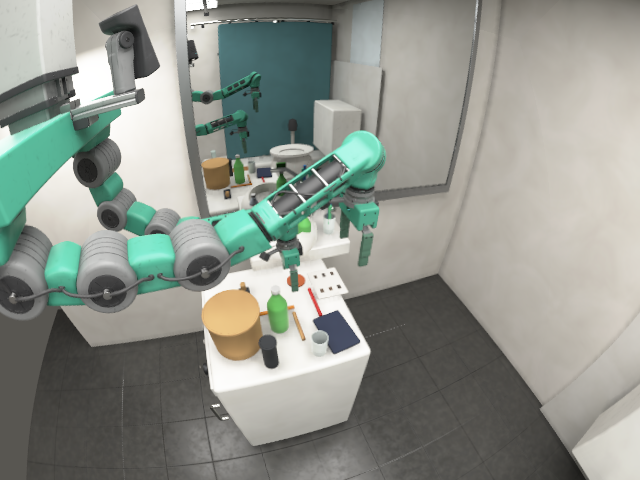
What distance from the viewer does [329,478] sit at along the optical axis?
1.251 metres

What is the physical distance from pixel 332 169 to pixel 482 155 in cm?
180.7

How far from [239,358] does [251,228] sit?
68.1cm

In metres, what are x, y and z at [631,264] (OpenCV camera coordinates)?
(1.596, 0.126, 0.893)

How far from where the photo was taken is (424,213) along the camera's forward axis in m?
2.085

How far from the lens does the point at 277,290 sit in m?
0.981

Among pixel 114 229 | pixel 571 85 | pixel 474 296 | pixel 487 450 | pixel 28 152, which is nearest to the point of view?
pixel 28 152

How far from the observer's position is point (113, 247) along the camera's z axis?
38.2cm

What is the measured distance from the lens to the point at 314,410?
1.245 meters

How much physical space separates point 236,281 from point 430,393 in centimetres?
144.1

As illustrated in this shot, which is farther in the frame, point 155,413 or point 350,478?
point 155,413

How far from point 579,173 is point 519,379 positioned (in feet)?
4.965

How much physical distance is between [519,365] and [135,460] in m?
2.700

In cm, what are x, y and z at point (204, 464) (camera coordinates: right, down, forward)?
(-66.2, 128.8, 125.2)

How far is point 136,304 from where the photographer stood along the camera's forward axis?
5.550 feet

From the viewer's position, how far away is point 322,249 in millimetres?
1431

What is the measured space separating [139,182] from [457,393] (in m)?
2.308

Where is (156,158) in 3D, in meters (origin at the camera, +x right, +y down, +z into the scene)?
(-0.796, -0.397, 1.244)

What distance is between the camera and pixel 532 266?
62.39 inches

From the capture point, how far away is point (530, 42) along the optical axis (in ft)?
3.832

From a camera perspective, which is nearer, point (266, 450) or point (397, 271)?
point (266, 450)

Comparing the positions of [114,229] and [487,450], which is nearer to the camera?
[114,229]

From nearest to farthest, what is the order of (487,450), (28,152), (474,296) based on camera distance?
(28,152) → (487,450) → (474,296)
